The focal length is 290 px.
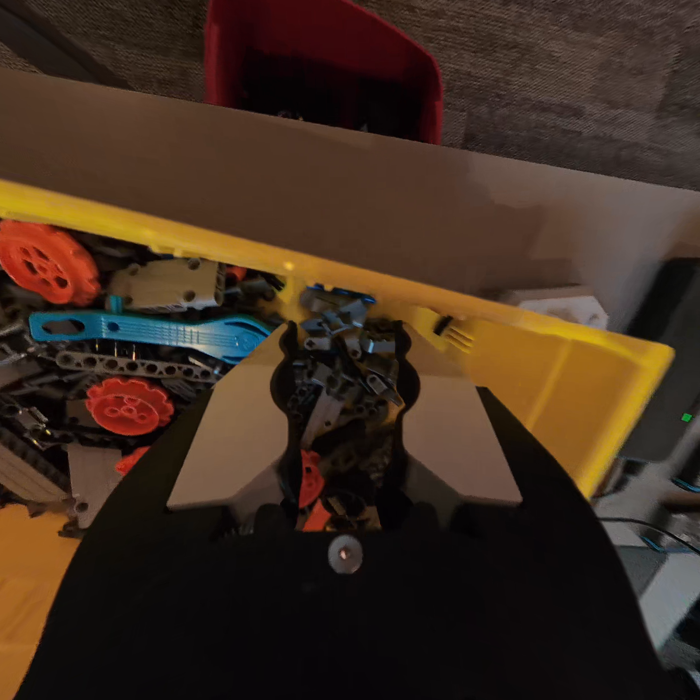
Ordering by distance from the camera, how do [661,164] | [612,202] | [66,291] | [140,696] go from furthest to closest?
[661,164] → [612,202] → [66,291] → [140,696]

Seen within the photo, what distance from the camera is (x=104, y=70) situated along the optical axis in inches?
26.15

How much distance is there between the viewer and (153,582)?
0.050m

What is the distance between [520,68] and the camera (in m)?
0.717

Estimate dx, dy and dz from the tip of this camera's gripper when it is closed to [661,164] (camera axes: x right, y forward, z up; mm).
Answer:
(861, 656, 497)

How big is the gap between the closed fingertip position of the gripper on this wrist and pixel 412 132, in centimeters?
65.9

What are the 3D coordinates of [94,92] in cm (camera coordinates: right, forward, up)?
(-11.6, 13.4, 11.7)

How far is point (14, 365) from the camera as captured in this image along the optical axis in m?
0.140

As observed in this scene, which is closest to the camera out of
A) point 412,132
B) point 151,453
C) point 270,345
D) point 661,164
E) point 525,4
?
point 151,453

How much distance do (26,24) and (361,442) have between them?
1.111 metres

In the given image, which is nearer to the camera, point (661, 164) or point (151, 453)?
point (151, 453)

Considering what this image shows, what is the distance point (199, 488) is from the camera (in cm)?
6.5

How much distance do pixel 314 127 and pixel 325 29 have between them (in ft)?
1.946

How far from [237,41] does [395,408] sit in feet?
2.425

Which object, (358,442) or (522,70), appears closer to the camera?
(358,442)

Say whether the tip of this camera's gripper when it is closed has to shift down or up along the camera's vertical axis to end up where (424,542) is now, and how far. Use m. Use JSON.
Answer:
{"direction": "down", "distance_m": 0.047}

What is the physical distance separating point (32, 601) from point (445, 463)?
0.235 m

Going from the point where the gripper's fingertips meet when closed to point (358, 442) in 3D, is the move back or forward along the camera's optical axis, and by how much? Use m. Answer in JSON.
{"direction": "forward", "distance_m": 0.038}

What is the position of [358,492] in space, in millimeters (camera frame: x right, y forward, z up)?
(5, 188, -91)

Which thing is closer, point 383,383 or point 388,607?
point 388,607

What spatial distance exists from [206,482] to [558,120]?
1.092 m

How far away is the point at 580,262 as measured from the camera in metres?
0.173

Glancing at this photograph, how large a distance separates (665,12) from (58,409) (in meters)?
1.358

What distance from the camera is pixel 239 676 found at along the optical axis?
0.038 m

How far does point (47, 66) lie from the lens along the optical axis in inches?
25.51

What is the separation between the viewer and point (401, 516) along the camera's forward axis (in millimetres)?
194

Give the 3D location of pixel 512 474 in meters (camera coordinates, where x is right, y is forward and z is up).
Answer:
(0.037, 0.067, -0.028)
